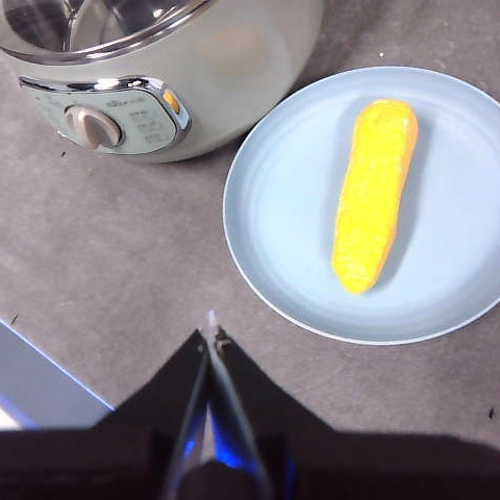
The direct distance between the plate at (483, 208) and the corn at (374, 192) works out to 2.9 inches.
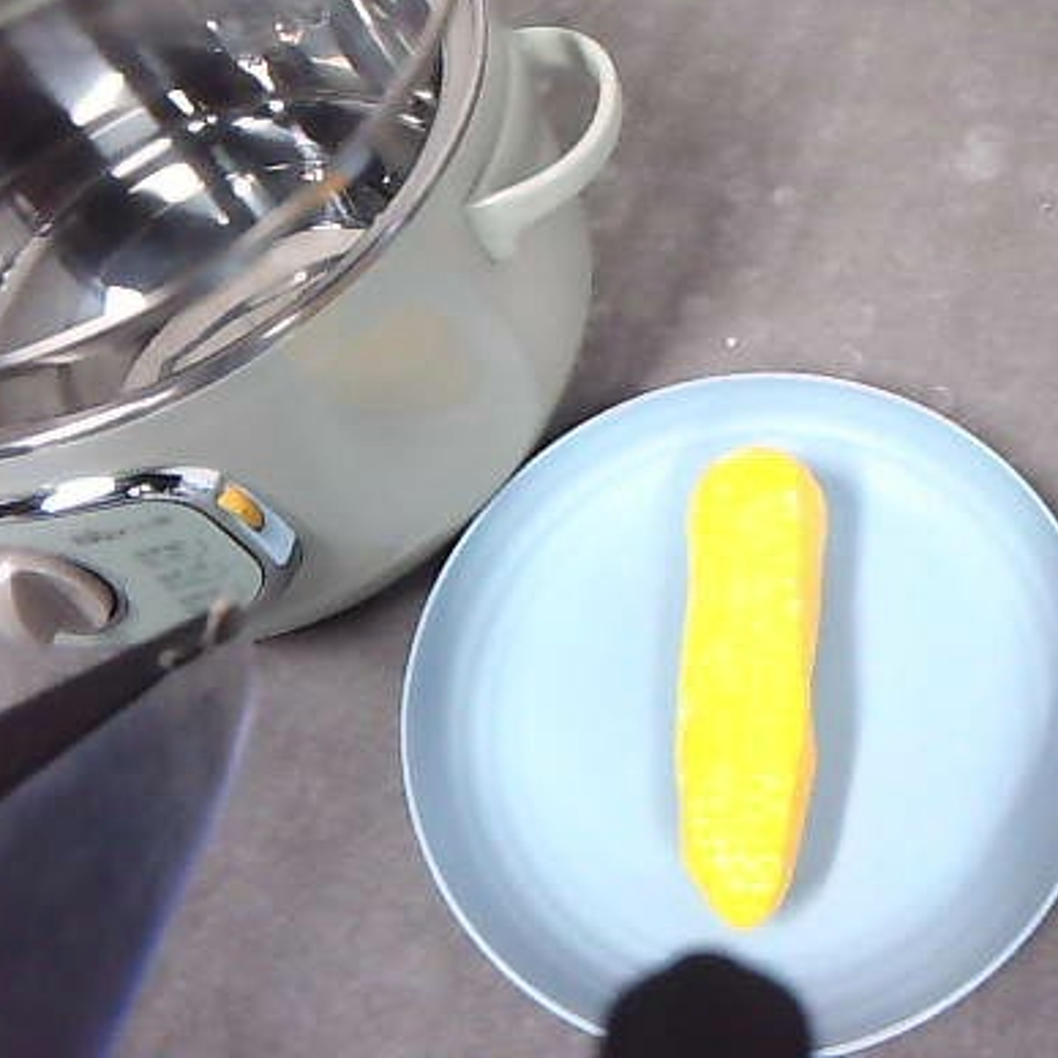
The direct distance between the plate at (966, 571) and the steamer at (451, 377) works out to 6.5 inches.
